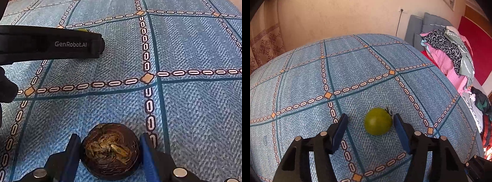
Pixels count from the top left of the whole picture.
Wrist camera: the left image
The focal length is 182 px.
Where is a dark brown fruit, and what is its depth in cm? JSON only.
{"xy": [110, 152], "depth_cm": 10.4}
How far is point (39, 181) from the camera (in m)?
0.07
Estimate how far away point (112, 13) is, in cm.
27.0
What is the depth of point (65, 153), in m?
0.10
